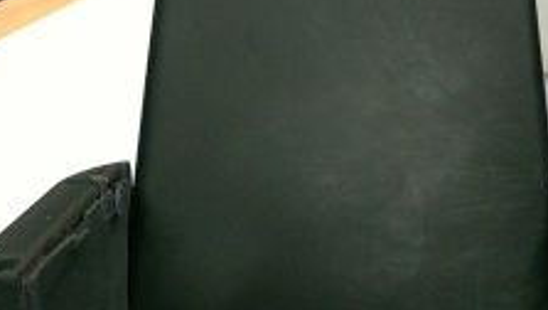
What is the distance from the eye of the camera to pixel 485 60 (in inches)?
3.47

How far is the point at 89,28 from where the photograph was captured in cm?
37.5

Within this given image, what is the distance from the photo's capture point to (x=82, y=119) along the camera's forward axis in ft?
1.01

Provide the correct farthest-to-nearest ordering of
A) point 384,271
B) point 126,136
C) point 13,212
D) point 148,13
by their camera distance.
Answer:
1. point 148,13
2. point 126,136
3. point 13,212
4. point 384,271

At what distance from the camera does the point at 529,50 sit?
8.9cm

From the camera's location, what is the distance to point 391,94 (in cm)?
8.7

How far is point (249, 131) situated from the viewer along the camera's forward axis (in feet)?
0.28

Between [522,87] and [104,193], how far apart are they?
0.07 m

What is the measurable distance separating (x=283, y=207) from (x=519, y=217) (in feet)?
0.12

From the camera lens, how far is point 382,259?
7.9cm

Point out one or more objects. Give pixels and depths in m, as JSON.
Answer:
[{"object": "case", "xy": [350, 188], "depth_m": 0.082}]

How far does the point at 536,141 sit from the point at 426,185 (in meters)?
0.02

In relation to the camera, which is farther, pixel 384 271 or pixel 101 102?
pixel 101 102

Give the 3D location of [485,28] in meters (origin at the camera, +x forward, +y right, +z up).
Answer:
(0.090, 0.036, 0.021)

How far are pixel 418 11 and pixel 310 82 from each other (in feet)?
0.07

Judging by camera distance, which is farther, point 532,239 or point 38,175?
point 38,175

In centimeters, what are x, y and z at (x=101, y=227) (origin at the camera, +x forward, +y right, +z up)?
(7.7, -2.5, -1.0)

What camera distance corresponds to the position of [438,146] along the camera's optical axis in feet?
0.28
